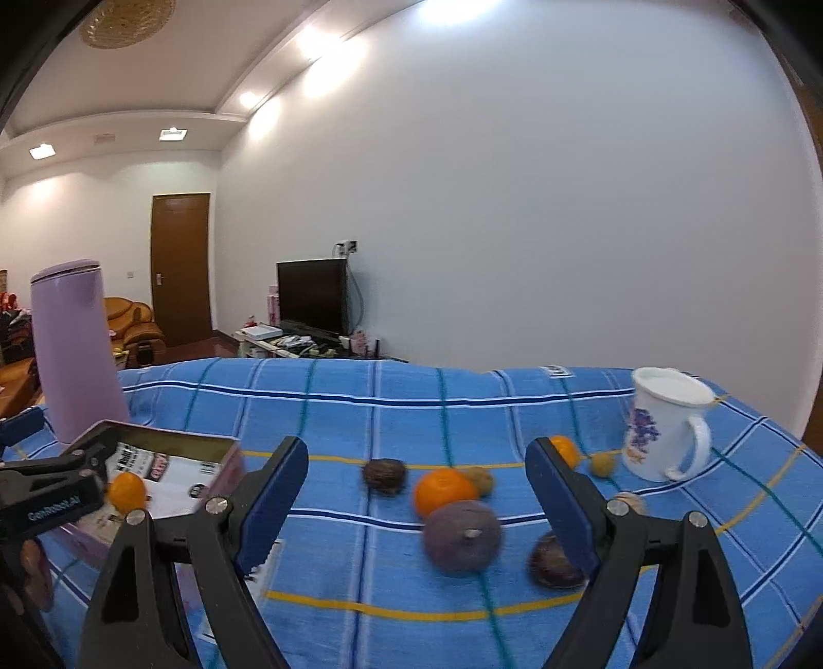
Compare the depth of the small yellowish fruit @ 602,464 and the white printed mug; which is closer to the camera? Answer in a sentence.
The white printed mug is in front.
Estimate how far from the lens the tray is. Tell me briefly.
Looks like 9.1 inches.
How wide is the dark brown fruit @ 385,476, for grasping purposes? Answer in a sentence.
It's about 1.4 inches across.
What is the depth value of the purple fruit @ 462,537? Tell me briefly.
6.2 inches.
